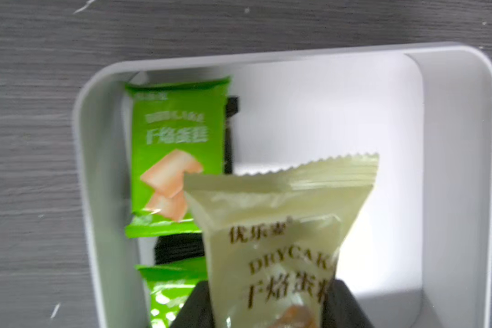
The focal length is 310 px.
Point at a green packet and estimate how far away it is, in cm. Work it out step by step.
Pixel: (176, 157)
Opposite edges: (131, 157), (223, 157)
Apparent size = 223 - 131 = 92 px
Real size ≈ 4.3 cm
Distance = focal length × real size / apparent size = 310 × 4.3 / 92 = 14.5 cm
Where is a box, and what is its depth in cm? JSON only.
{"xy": [482, 147], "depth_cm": 14.5}
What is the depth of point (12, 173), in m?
0.17
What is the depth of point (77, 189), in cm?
17.6
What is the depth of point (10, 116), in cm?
16.7
